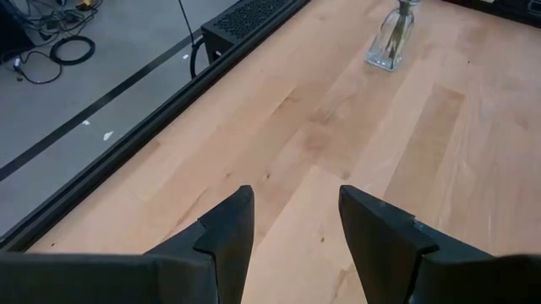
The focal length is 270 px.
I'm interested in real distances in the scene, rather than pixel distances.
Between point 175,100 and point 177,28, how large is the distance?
1965 mm

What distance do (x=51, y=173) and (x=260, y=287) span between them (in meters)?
1.56

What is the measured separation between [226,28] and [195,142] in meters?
0.78

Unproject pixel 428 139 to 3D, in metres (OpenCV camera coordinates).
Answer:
(0.227, -0.022, 0.398)

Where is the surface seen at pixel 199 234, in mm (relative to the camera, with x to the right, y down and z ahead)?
(-18, 19, 67)

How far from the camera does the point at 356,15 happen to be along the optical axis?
0.57m

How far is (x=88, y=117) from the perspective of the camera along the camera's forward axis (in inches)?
62.08

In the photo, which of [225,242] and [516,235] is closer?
[225,242]

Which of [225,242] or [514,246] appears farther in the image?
[514,246]

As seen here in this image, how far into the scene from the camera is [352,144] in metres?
0.39

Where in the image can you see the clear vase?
(389, 42)

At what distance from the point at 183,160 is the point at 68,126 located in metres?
1.57

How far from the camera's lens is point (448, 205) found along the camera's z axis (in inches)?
13.44

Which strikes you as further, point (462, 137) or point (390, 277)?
point (462, 137)

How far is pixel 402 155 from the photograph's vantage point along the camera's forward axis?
38.2cm

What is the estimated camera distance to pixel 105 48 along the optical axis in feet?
6.33

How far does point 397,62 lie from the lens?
18.91 inches

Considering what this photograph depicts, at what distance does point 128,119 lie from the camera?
5.159ft
